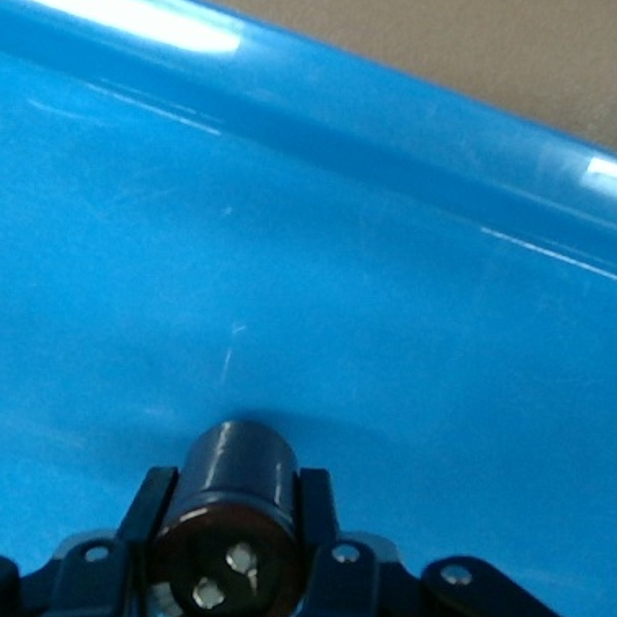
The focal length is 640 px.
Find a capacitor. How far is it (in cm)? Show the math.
Location: (226, 560)
Endpoints: (159, 532), (296, 532)
Size in pixels = 296 - 159 = 137 px
True size ≈ 2.8 cm
Distance = focal length * true size / size in pixels = 640 * 2.8 / 137 = 13.1 cm
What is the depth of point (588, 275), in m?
0.159
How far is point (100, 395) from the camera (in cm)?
17.4
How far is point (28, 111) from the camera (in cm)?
15.3
